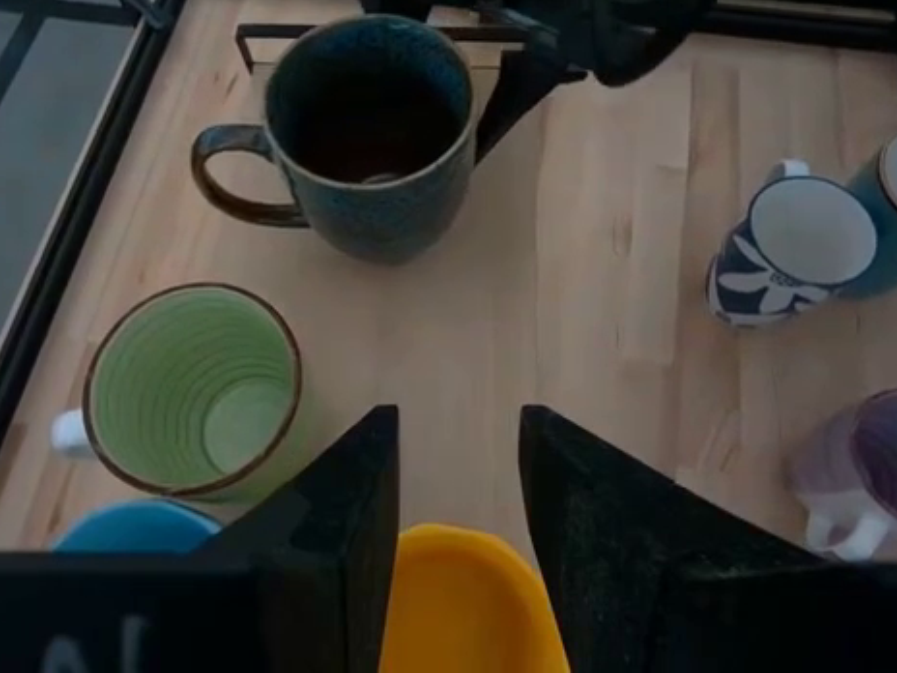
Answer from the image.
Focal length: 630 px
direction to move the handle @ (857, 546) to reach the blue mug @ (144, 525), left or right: left
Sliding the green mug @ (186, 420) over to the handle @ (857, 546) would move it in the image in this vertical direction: down.
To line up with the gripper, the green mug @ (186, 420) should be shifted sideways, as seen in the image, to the right.
